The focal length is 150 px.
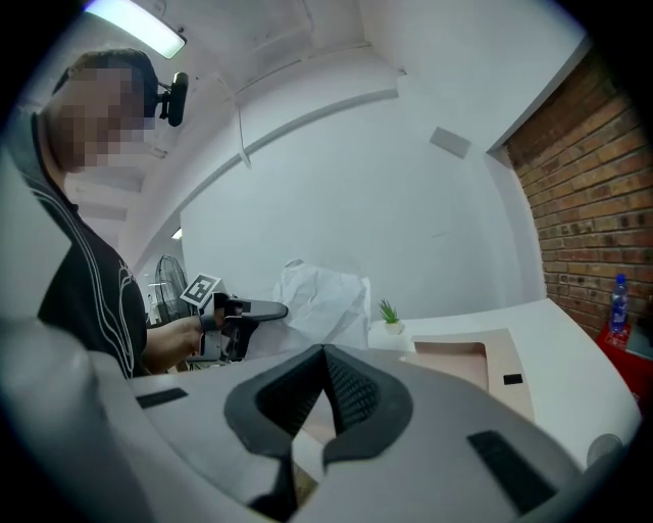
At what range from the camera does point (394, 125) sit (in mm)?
731

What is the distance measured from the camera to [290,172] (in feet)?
2.928

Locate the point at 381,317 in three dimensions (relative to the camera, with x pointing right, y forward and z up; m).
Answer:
(0.286, 0.770, -0.292)

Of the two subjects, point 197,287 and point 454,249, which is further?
point 454,249

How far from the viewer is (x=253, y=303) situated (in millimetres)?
239

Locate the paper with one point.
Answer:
(328, 301)

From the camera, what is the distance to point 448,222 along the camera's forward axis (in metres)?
0.682

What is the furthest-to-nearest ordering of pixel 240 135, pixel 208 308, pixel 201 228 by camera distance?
pixel 201 228, pixel 240 135, pixel 208 308

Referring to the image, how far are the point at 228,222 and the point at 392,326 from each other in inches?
47.86

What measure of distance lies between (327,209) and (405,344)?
28.88 inches

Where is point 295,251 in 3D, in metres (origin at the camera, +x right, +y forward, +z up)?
(-0.186, 0.885, 0.061)

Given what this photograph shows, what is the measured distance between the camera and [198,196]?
3.693 ft

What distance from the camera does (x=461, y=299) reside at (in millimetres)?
663

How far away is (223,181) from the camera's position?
1.039 m

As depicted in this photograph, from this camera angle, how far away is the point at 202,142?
3.601 feet

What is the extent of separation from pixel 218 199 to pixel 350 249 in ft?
3.664

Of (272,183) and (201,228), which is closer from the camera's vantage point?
(272,183)

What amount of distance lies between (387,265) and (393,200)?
0.344 meters
